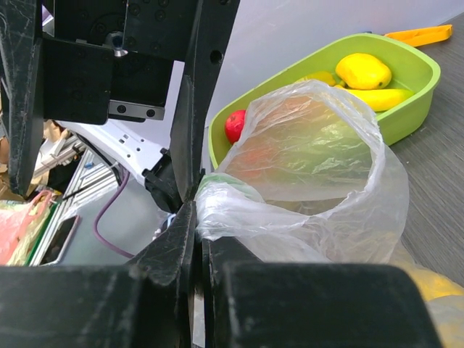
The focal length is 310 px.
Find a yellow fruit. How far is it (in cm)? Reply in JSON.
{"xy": [362, 70], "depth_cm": 55.2}
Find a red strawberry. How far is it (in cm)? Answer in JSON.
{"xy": [231, 126], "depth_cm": 63.5}
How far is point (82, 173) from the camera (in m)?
1.103
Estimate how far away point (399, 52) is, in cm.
49.9
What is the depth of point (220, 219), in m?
0.117
